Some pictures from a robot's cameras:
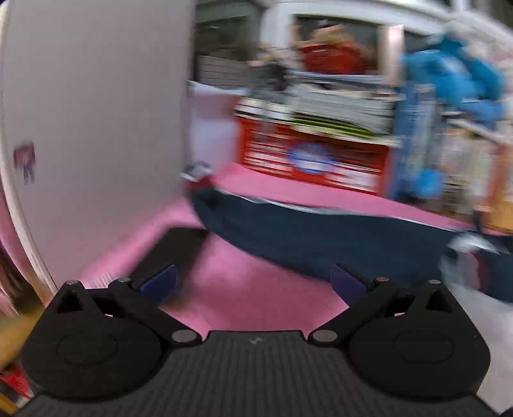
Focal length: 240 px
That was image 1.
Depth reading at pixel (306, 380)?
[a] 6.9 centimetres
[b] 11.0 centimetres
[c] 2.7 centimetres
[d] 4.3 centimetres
d
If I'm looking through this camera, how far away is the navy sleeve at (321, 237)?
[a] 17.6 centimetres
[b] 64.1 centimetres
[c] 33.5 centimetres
c
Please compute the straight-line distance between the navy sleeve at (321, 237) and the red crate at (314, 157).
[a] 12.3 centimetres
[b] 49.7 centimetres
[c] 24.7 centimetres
c
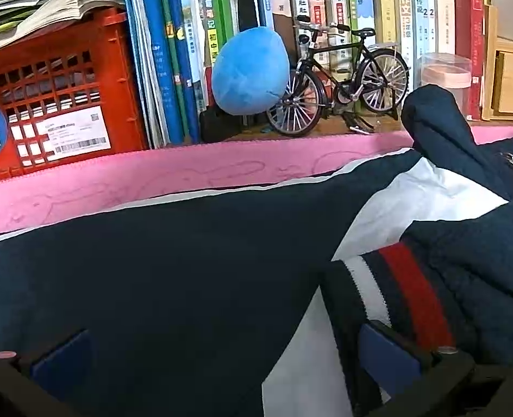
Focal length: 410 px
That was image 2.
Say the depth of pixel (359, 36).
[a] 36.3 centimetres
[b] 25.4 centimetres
a
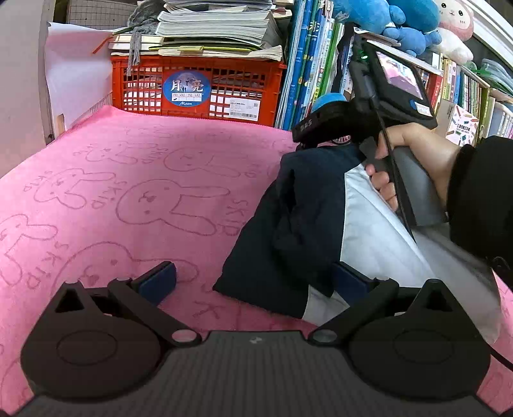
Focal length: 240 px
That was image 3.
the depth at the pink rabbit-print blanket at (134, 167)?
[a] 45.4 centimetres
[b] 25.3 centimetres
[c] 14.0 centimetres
b
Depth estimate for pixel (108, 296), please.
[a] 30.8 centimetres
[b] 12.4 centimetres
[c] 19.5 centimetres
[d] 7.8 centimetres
d
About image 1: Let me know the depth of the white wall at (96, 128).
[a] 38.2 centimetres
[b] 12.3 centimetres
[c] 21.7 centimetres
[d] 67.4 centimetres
c
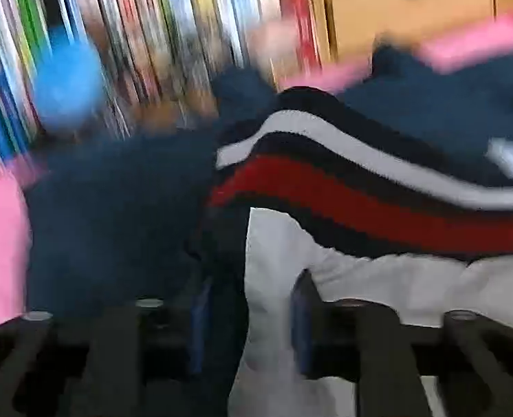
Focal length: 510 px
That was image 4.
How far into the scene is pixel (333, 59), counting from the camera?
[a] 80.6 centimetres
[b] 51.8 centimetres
b
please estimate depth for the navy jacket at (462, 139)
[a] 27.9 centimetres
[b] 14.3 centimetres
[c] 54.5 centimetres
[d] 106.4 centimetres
a
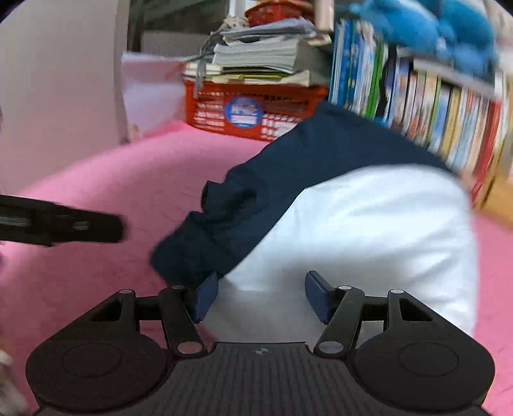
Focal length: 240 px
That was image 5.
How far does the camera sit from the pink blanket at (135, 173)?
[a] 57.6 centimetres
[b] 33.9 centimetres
b
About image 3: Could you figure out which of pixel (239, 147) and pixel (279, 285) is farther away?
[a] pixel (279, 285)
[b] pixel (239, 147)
b
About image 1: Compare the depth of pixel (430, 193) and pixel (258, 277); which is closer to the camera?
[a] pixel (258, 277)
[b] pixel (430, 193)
a
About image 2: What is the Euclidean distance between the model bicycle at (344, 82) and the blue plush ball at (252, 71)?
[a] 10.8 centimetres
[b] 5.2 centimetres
a
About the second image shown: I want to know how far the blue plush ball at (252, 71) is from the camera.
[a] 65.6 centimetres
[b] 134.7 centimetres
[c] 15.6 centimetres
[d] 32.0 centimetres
d
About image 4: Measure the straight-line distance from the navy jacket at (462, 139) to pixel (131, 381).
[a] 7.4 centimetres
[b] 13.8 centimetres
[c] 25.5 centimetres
c
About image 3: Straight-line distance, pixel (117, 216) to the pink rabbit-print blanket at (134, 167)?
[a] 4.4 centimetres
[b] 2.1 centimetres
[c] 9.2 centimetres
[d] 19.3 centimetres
c
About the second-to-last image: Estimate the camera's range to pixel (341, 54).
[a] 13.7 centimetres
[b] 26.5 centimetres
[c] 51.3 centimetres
c
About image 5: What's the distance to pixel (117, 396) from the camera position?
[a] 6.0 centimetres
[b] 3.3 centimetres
b
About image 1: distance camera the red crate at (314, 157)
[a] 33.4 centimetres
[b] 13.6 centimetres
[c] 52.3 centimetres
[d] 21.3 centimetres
c
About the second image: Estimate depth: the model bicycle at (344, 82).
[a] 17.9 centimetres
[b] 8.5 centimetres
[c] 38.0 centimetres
c
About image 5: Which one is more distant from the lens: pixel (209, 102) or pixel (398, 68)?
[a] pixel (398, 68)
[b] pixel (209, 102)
b
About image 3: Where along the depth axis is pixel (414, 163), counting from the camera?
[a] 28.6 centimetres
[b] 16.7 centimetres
b
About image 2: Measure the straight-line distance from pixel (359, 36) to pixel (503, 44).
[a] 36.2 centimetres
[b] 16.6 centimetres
b
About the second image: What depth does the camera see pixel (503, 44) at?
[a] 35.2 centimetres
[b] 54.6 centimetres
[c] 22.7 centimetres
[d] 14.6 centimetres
a
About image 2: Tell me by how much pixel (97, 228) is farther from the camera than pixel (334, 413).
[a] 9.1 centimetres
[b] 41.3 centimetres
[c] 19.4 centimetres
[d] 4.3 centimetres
a
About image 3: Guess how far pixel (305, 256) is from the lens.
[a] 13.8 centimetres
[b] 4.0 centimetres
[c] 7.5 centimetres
a
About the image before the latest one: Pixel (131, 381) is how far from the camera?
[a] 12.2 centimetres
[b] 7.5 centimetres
b
